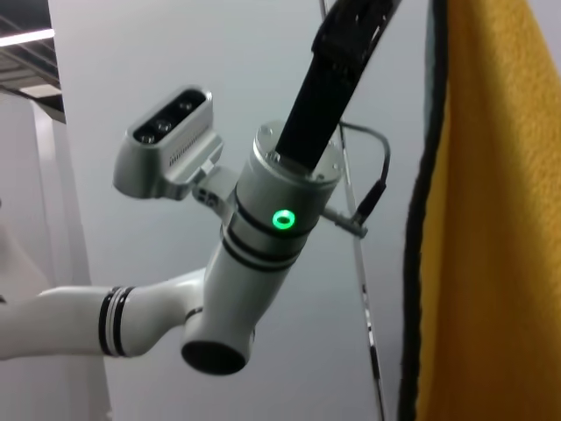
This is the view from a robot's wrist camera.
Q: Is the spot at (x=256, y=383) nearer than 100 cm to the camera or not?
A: yep
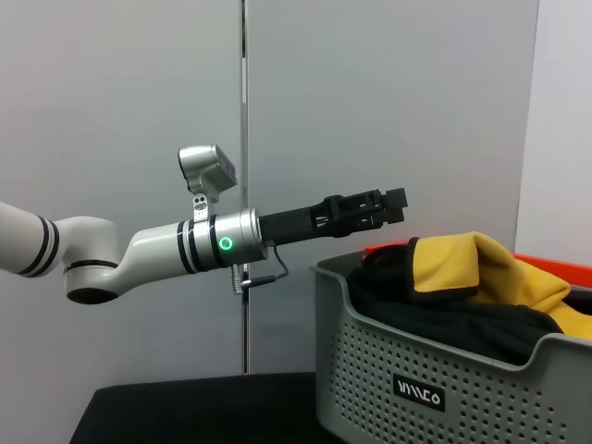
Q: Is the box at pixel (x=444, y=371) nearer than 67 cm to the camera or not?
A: yep
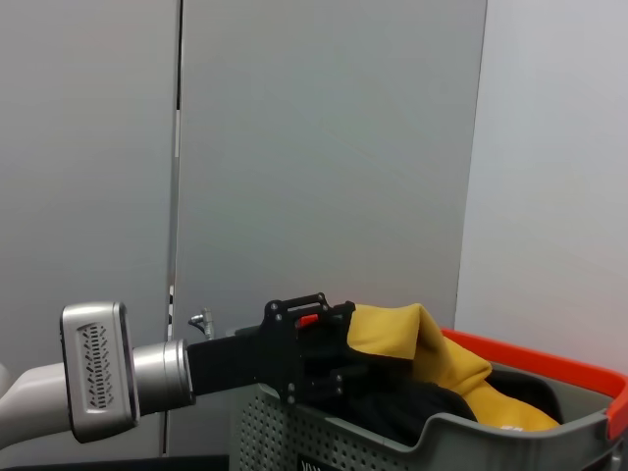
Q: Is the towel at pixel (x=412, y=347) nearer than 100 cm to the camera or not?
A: yep
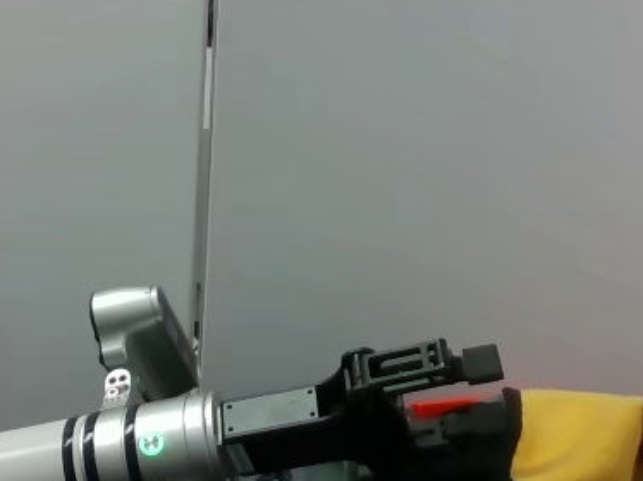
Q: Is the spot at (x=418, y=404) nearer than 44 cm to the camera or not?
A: nope
